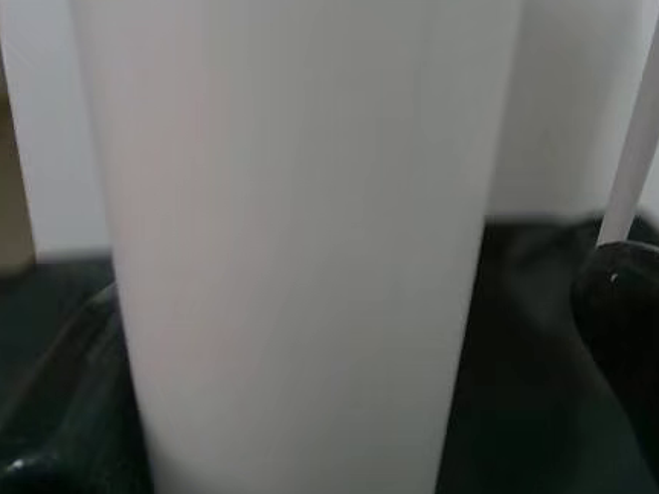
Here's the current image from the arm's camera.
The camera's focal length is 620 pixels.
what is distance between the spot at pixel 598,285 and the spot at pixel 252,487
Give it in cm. 5 cm or so.
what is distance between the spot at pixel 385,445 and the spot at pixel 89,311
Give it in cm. 3 cm or so.
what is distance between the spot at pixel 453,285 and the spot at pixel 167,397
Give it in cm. 3 cm or so.
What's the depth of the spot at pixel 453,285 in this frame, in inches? Its depth is about 3 in.
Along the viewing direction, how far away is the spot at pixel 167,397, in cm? Somewhere near 6 cm.
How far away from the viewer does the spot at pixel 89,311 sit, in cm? Somewhere near 7 cm.
